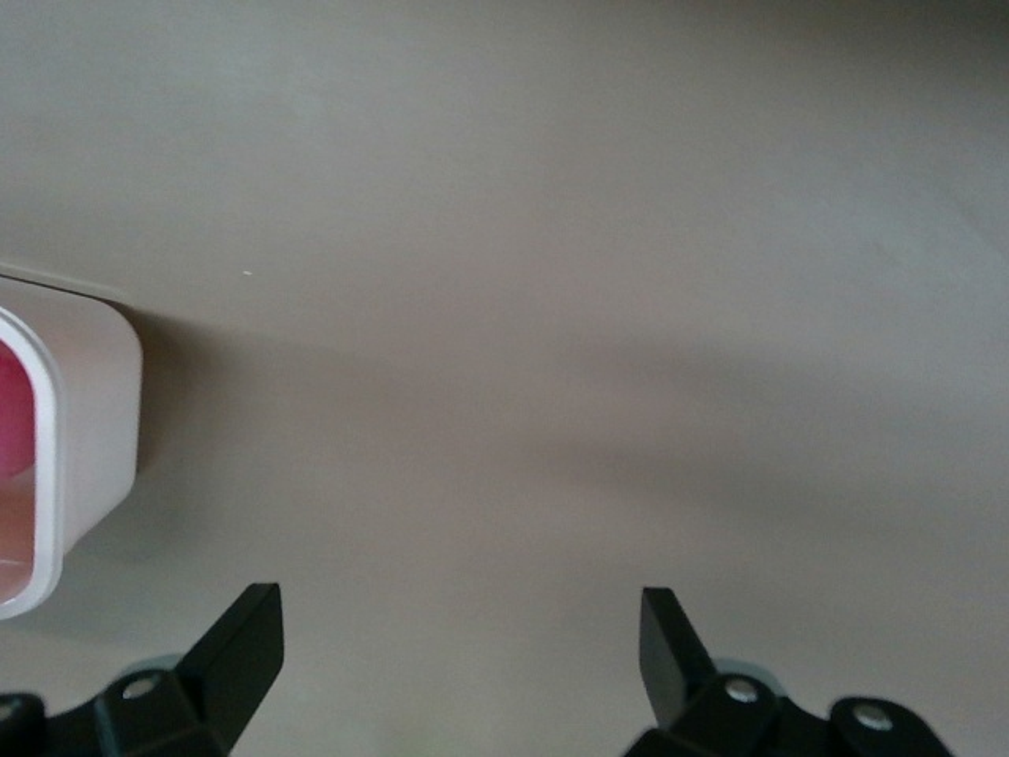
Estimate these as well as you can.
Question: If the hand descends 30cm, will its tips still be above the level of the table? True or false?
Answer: true

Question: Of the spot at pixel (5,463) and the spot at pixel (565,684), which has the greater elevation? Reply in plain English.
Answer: The one that's higher is the spot at pixel (5,463).

